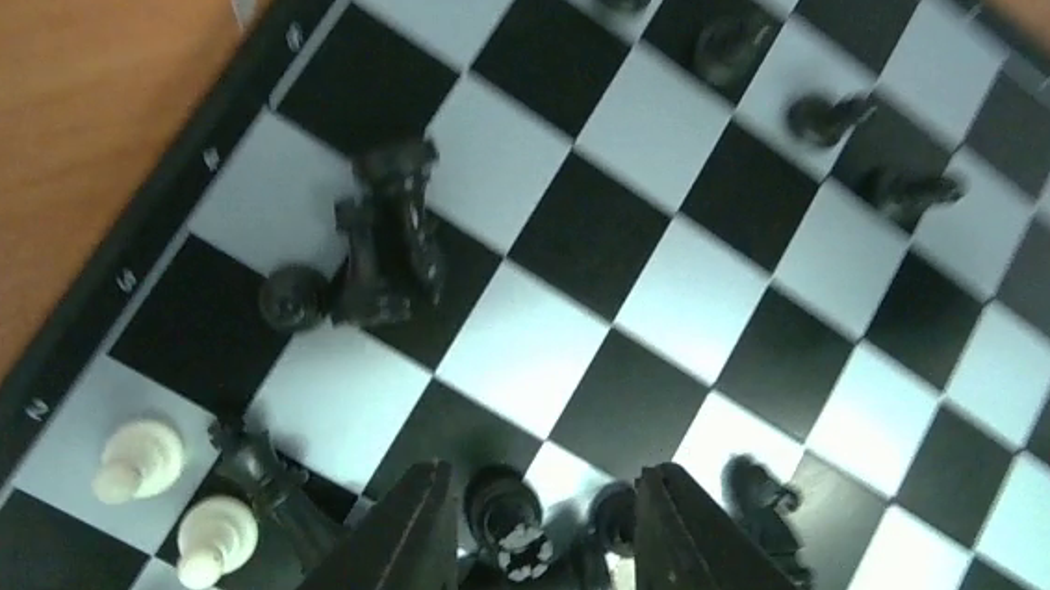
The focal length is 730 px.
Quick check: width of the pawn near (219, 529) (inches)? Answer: 0.6 in
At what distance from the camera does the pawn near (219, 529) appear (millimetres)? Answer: 150 mm
